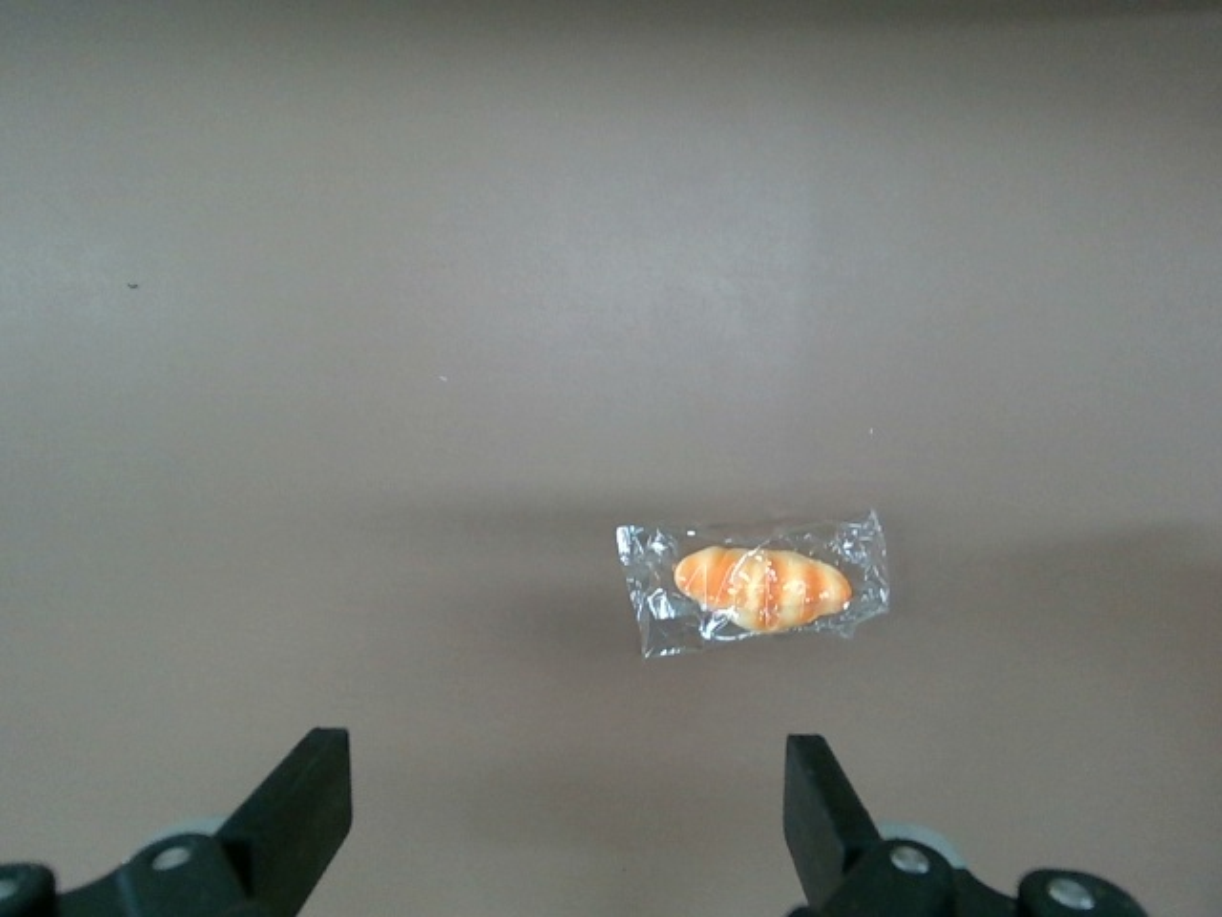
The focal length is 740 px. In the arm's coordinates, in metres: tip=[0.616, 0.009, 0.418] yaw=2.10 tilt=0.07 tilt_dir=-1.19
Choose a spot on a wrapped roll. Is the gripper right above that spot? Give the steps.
Wrapped roll: at (758, 585)
Spot straight below the gripper: (635, 452)
Error right in the image ≈ 0.092 m
Error up in the image ≈ -0.094 m
Image right, in the arm's axes = (cos(yaw), sin(yaw)) = (cos(2.10), sin(2.10)) = (-0.505, 0.863)
Image up, in the arm's axes = (-sin(yaw), cos(yaw)) = (-0.863, -0.505)
Move = error right × image right + error up × image up = 0.092 × (-0.505, 0.863) + (-0.094) × (-0.863, -0.505) = (0.035, 0.127) m
Goal = tip + move = (0.616, 0.009) + (0.035, 0.127) = (0.651, 0.136) m
Length of the move = √(0.035² + 0.127²) = 0.132 m
Lined up (within 0.02 m)? 0.132 ≥ 0.02, so no
